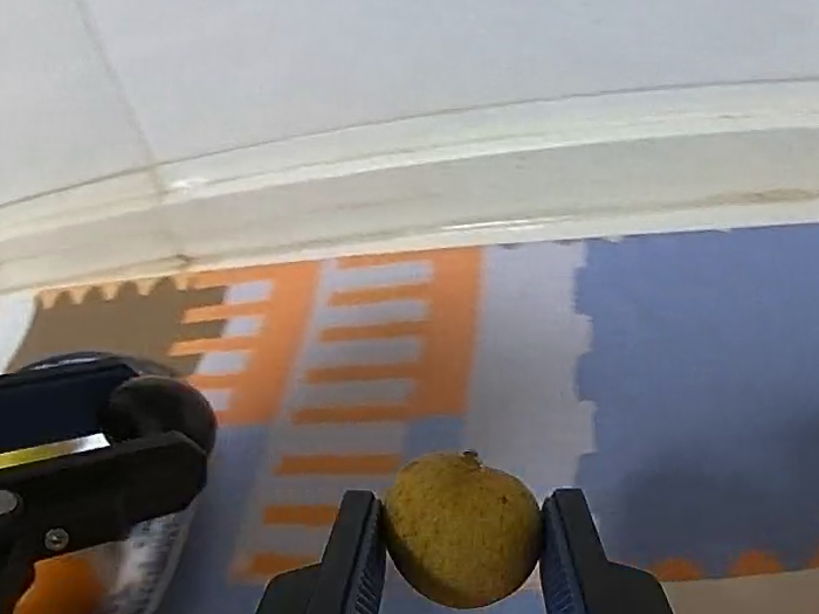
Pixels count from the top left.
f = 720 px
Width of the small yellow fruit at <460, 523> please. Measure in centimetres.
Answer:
2.5 centimetres.
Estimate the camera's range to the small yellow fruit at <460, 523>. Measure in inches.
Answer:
4.3 inches.
